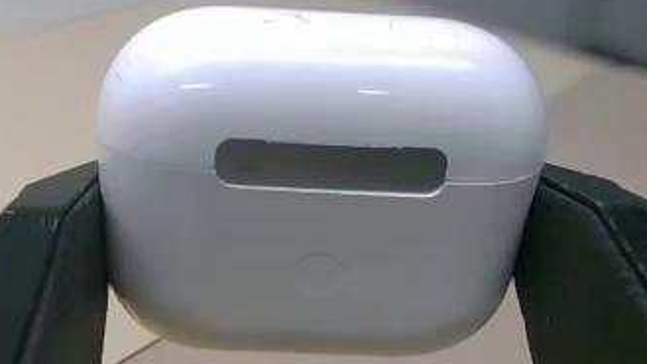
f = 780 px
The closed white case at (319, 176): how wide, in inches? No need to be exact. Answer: Best guess: 2 in.
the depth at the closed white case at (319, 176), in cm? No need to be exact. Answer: Estimated at 8 cm.
